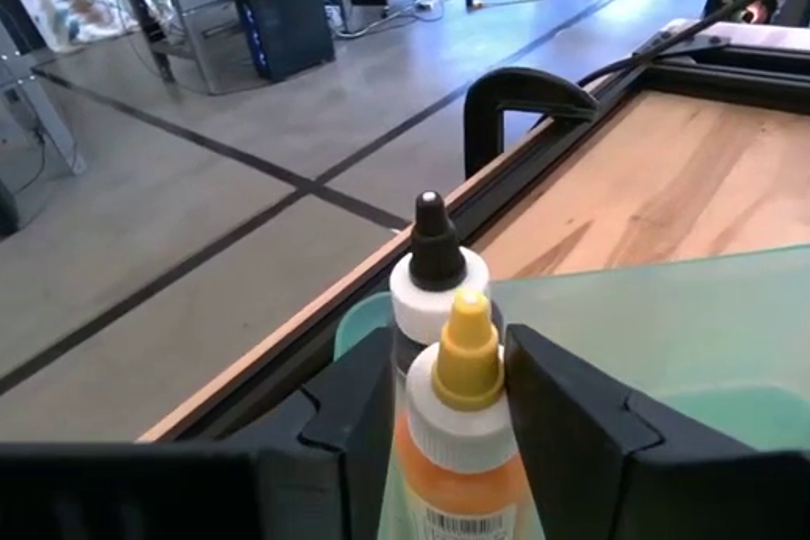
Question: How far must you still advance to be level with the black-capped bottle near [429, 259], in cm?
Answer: 1.8 cm

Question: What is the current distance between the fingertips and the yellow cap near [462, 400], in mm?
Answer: 14 mm

